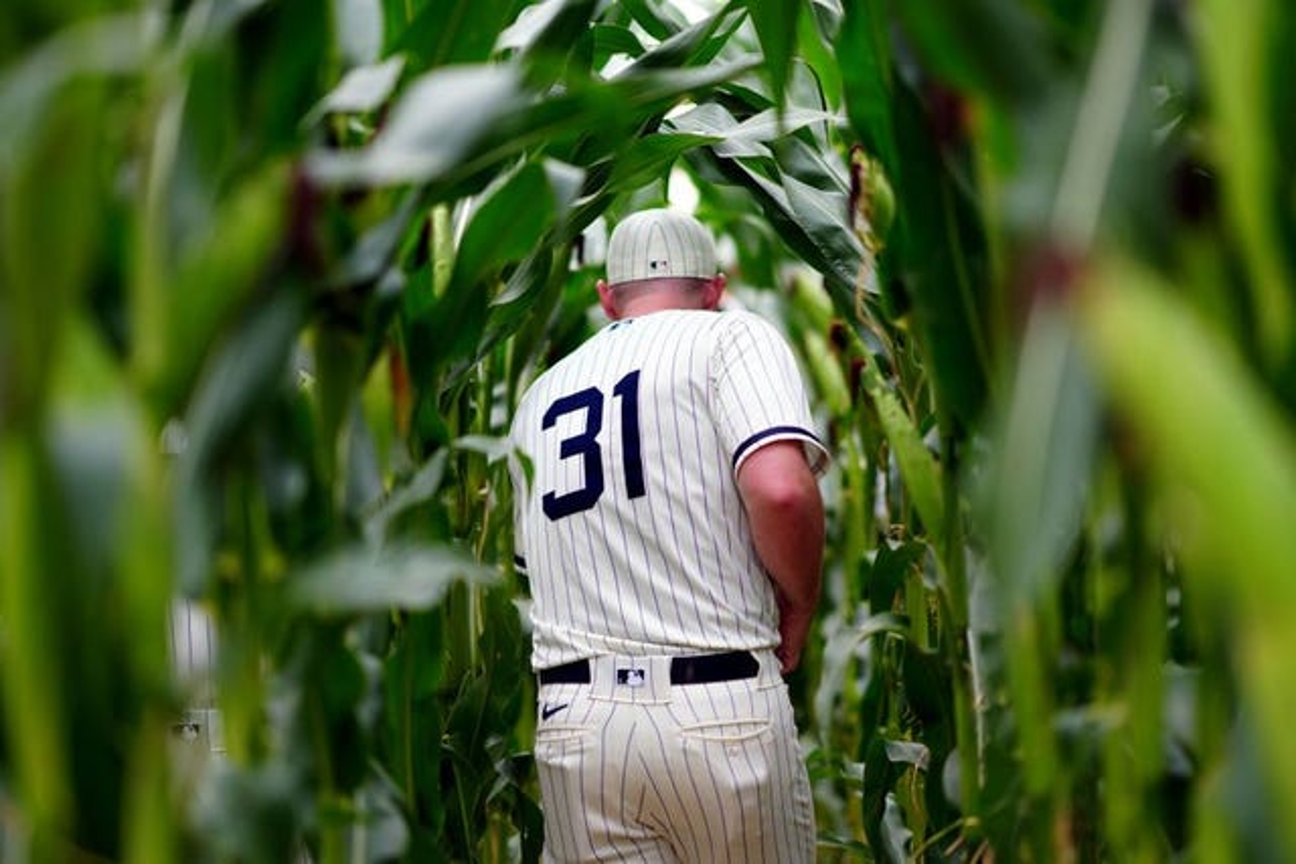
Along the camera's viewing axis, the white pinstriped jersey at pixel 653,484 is 14.4 ft out.
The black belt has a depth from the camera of 14.1 ft.
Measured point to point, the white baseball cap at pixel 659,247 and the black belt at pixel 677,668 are 2.6 ft apart.
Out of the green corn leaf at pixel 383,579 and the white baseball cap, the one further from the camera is the white baseball cap.
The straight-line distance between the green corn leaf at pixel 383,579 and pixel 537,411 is 5.9 ft.
